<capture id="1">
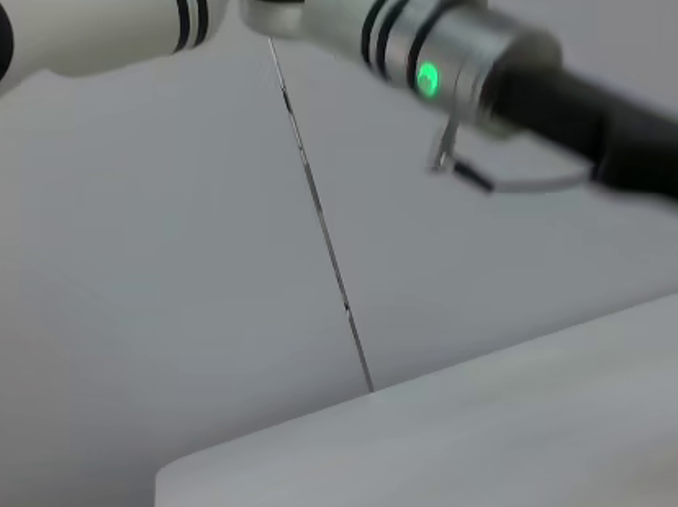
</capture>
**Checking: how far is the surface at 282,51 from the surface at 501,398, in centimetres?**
35cm

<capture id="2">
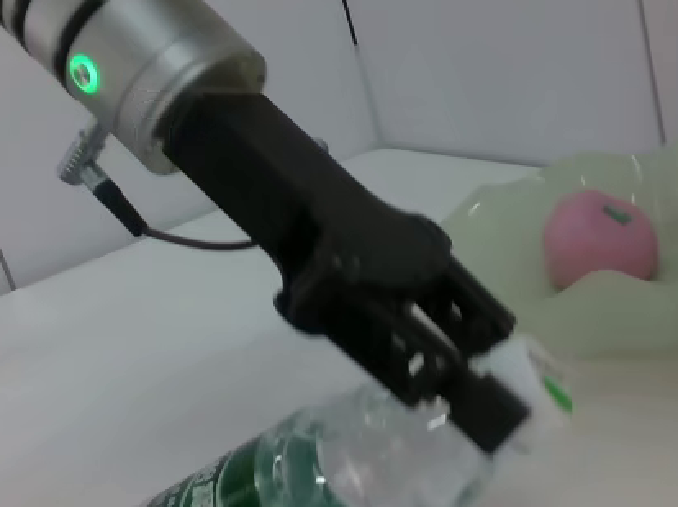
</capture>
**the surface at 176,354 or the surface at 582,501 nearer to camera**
the surface at 582,501

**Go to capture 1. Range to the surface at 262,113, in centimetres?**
87cm

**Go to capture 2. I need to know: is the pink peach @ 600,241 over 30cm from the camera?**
yes

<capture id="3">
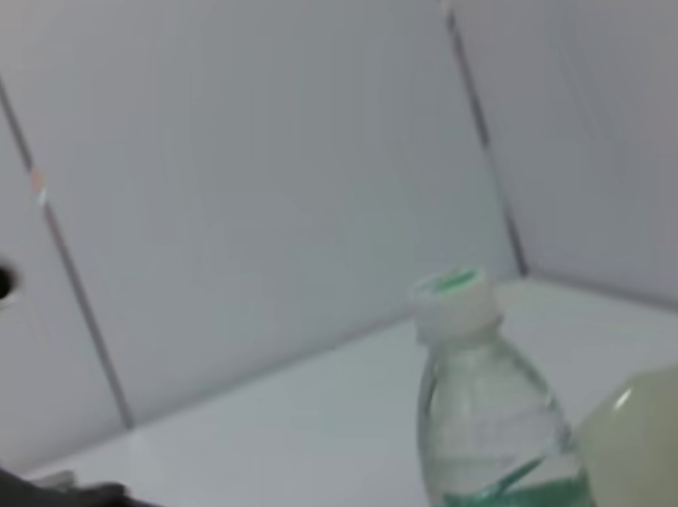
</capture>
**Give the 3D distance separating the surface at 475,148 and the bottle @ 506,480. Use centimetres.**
63cm

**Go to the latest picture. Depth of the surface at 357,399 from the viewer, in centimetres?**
78cm

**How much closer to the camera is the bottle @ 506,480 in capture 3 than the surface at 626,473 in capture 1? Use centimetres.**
22cm

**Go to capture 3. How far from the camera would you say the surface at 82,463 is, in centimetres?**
83cm

